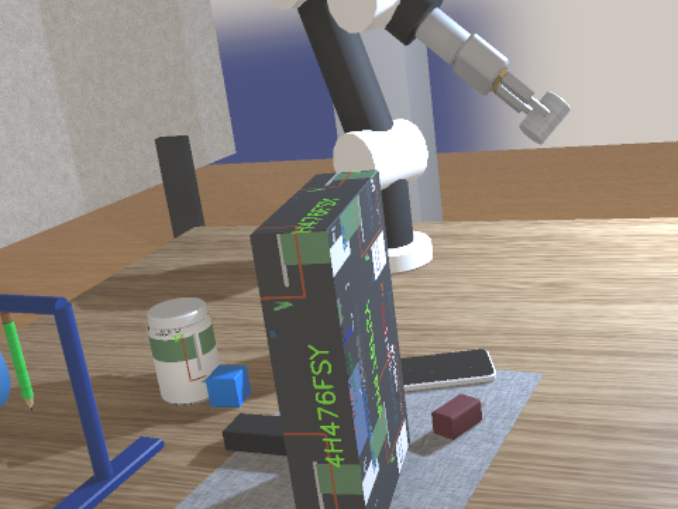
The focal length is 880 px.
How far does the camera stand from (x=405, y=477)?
0.83m

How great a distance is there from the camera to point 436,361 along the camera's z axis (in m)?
1.04

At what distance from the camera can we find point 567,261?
52.86 inches

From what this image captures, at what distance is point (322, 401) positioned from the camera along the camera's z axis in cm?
67.9

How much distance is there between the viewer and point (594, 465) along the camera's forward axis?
80.7cm

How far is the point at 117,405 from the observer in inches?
41.83

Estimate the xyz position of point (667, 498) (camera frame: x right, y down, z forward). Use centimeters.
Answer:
(28.0, 20.8, 74.6)

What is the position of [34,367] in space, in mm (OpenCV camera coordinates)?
(-421, 156, 1214)

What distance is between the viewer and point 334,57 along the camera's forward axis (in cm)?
136.3

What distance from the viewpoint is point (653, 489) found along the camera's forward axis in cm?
76.0

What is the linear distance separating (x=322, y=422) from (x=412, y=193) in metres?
1.98

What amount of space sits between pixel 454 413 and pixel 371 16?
51.0 cm

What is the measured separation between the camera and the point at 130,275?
156.8 centimetres

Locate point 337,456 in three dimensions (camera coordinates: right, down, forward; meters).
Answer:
(-0.001, 0.159, 0.692)
